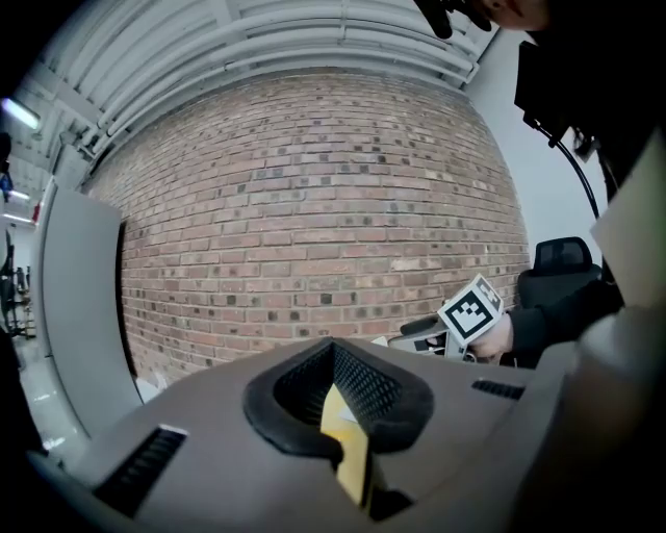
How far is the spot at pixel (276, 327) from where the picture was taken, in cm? Looks like 55.7 centimeters.
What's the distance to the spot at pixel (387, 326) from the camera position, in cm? 56.6 centimeters or so.
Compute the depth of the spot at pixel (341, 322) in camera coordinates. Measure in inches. It's 22.2 inches away.
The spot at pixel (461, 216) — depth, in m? Maybe 0.608 meters.
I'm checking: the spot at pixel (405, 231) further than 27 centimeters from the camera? yes
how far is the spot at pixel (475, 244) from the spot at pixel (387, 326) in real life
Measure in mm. Approximately 585 millimeters.
